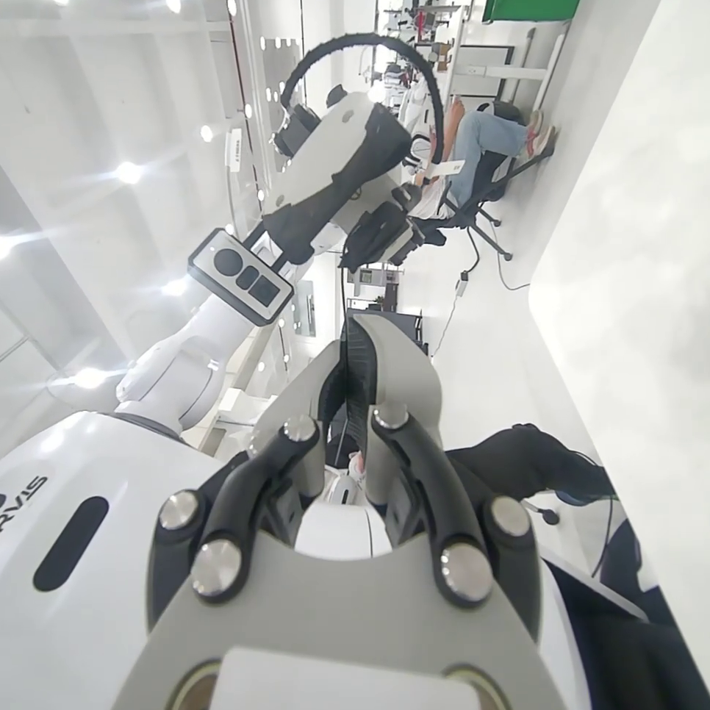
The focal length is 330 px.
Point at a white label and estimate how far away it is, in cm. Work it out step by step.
Location: (272, 700)
Edges: (213, 698), (477, 698)
Apparent size = 477 - 213 = 264 px
Real size ~ 3.6 cm
Distance = focal length * real size / apparent size = 330 * 3.6 / 264 = 4.5 cm
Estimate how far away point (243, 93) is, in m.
5.15
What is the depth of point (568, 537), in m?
1.36
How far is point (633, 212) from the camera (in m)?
0.33
